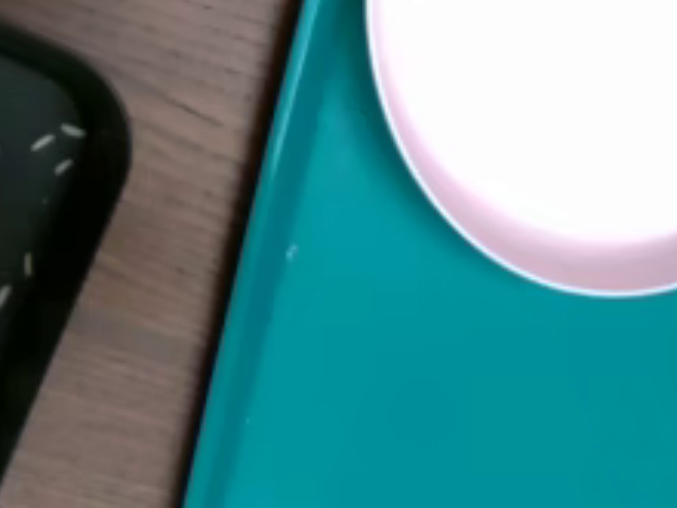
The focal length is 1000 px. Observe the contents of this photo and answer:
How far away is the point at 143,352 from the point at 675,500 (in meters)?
0.217

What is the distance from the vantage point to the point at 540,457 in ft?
1.187

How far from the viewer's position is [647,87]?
0.338 meters

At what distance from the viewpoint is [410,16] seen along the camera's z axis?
306 millimetres

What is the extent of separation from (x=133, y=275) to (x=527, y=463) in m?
0.159

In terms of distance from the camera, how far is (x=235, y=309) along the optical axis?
0.307 metres

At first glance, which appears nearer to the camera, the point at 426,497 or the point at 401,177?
the point at 401,177

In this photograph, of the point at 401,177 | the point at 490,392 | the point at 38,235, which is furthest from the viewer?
the point at 490,392

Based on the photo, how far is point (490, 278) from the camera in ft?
1.120

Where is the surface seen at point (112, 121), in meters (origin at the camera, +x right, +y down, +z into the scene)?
(-0.062, -0.036, 0.284)

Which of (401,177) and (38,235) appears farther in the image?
(401,177)

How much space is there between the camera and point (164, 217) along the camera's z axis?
1.007 ft

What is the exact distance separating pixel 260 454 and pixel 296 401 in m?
0.021

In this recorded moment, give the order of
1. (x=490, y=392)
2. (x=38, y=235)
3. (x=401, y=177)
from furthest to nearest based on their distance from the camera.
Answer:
(x=490, y=392), (x=401, y=177), (x=38, y=235)

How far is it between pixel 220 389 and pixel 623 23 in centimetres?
17.6

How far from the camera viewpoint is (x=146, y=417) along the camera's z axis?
1.043ft

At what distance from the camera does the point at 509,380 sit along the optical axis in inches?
13.85

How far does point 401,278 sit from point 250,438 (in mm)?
73

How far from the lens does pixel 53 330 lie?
292 mm

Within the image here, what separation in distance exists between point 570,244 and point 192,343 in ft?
0.428

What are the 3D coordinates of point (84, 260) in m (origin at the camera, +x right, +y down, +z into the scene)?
(-0.072, 0.002, 0.287)

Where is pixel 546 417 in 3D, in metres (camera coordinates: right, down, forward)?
(0.076, 0.060, 0.359)
